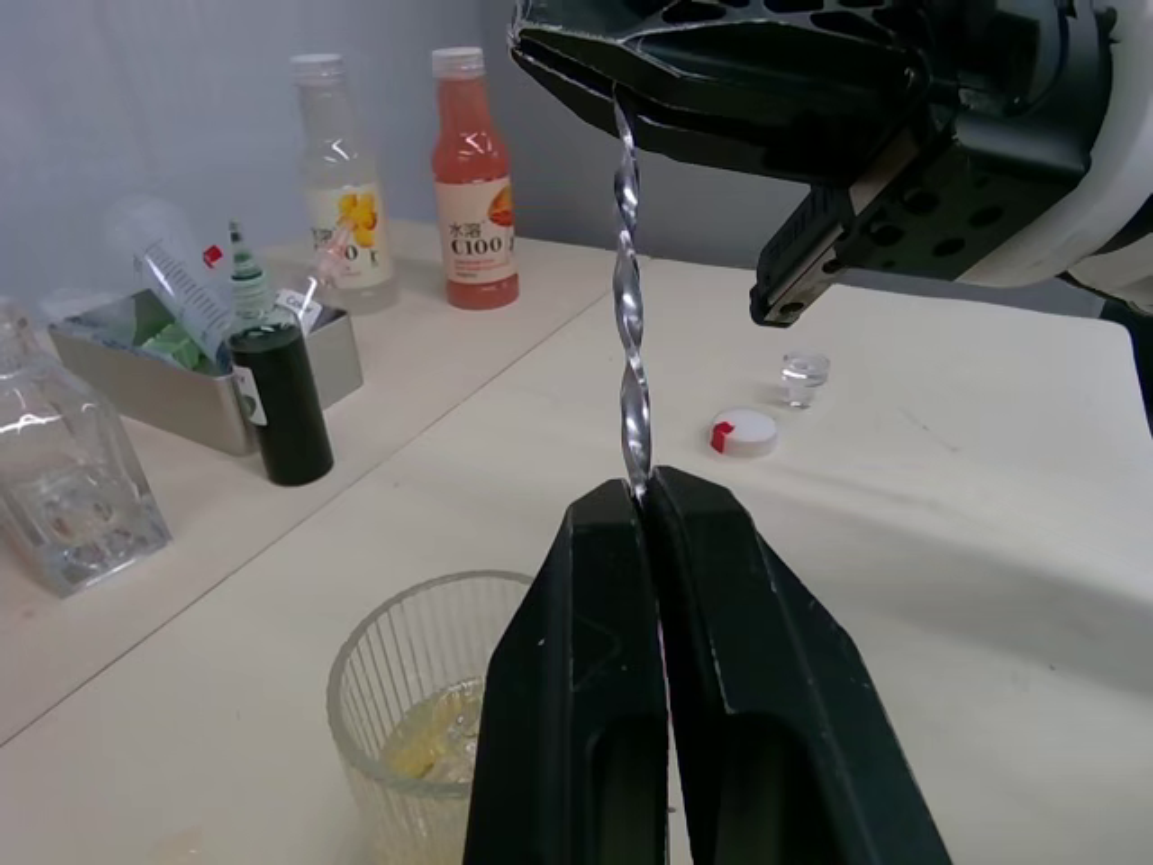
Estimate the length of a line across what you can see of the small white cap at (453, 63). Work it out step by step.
True span ≈ 3.8 cm
Edges: (433, 63), (483, 63)
Span in the image = 483 − 433 = 50 px
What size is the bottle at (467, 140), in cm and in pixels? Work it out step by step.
True span ≈ 19.8 cm
Edges: (459, 49), (484, 309)
Span in the image = √((484 − 459)² + (309 − 49)²) = 261 px
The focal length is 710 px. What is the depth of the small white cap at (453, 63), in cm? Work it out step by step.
Depth = focal length × true span ÷ span in the image = 710 × 3.8 ÷ 50 = 54.0 cm
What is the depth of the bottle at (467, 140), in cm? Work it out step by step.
Depth = focal length × true span ÷ span in the image = 710 × 19.8 ÷ 261 = 53.9 cm
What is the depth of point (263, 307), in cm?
36.5
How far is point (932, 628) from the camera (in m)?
0.296
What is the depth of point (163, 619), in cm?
32.3
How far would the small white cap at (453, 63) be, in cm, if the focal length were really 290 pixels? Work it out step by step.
Depth = focal length × true span ÷ span in the image = 290 × 3.8 ÷ 50 = 22.0 cm
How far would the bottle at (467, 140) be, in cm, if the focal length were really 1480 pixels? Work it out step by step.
Depth = focal length × true span ÷ span in the image = 1480 × 19.8 ÷ 261 = 112.3 cm
